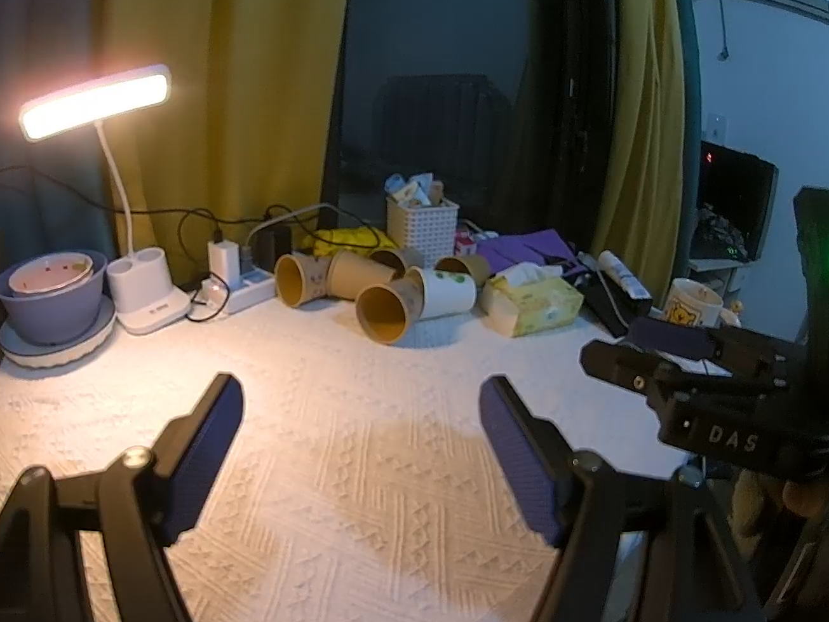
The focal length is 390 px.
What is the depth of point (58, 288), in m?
0.34
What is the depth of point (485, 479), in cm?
28.0
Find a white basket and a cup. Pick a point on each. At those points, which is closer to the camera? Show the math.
White basket: at (422, 227), depth ≈ 62.3 cm
Cup: at (302, 276), depth ≈ 50.4 cm
Comparison: 50.4 < 62.3
Closer to the camera: cup
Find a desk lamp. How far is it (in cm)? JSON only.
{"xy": [147, 299], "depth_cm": 47.4}
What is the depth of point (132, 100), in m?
0.30
